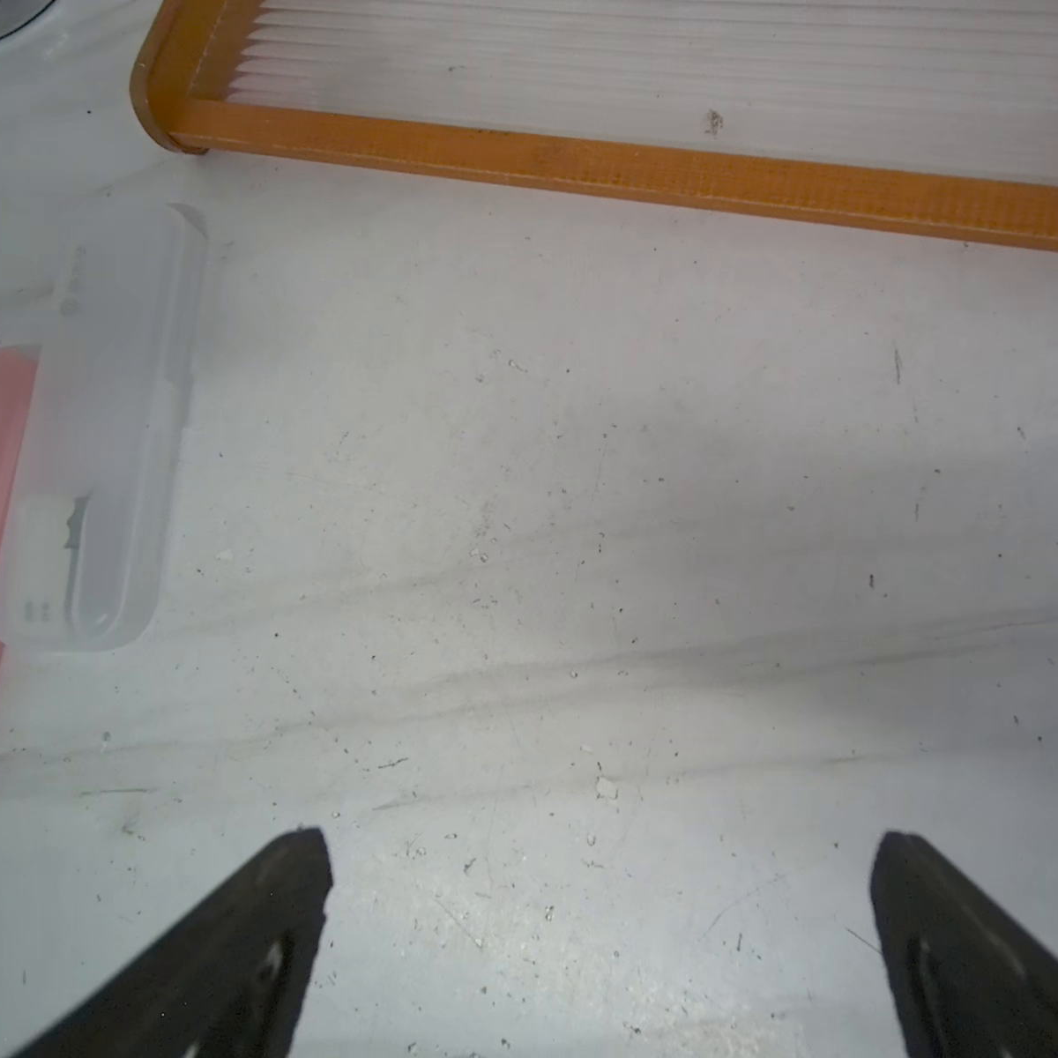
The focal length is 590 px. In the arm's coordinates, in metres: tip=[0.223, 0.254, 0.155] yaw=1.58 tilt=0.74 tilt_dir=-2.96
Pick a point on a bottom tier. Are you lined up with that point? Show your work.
Bottom tier: pixel (690, 173)
Where the gripper would land if it went straight down: (662, 771)
Error right in the picture ≈ 0.018 m
Error up in the picture ≈ 0.235 m
Picture right, in the arm's axes = (cos(yaw), sin(yaw)) = (cos(1.58), sin(1.58)) = (-0.009, 1.000)
Picture up, in the arm's axes = (-sin(yaw), cos(yaw)) = (-1.000, -0.009)
Move = error right × picture right + error up × picture up = 0.018 × (-0.009, 1.000) + 0.235 × (-1.000, -0.009) = (-0.235, 0.016) m
New position = tip + move = (0.223, 0.254) + (-0.235, 0.016) = (-0.012, 0.270) m
Distance to move = √((-0.235)² + 0.016²) = 0.236 m
Lined up (within 0.02 m)? 0.236 ≥ 0.02, so no
